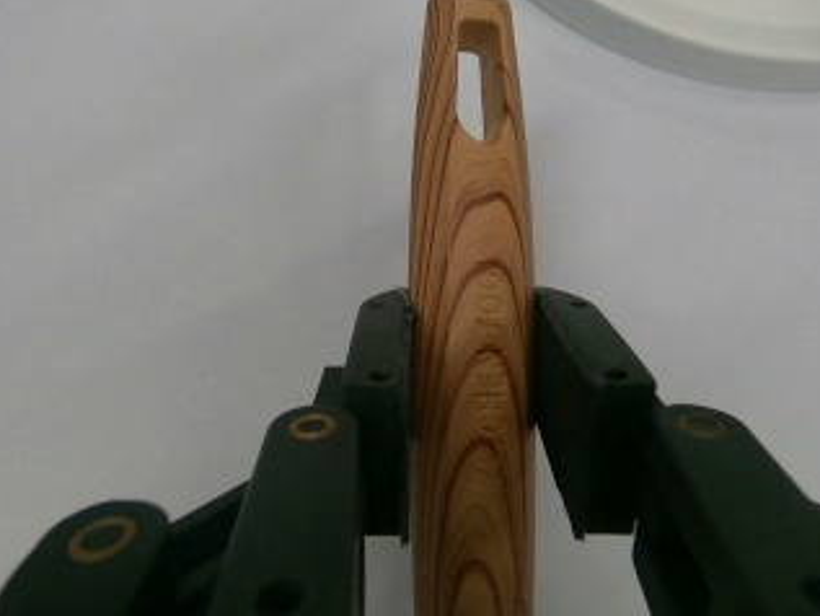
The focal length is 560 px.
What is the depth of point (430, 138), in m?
0.10
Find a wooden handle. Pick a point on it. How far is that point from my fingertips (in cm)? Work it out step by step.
Where the fingertips would meet: pixel (462, 343), depth ≈ 11.4 cm
Wooden handle: pixel (469, 218), depth ≈ 9.5 cm
Forward = object depth - fingertip depth = 9.5 - 11.4 = -1.9 cm
Right of the fingertips ≈ 0.0 cm
Down from the fingertips ≈ -2.2 cm
Total distance = √(forward² + right² + down²) = √((-1.9)² + 0.0² + (-2.2)²) = 2.9 cm
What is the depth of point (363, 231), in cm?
14.3
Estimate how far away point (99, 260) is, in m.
0.14
